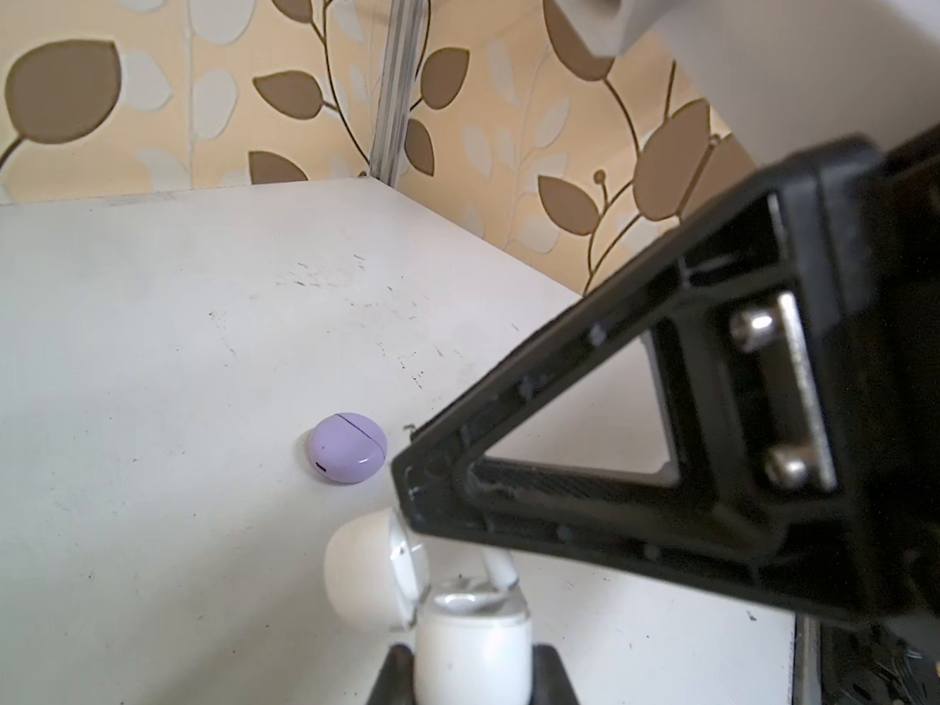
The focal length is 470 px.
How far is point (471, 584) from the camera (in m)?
0.09
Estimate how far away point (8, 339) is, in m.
0.31
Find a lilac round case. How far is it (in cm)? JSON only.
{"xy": [345, 446], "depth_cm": 29.7}
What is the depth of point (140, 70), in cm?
48.1
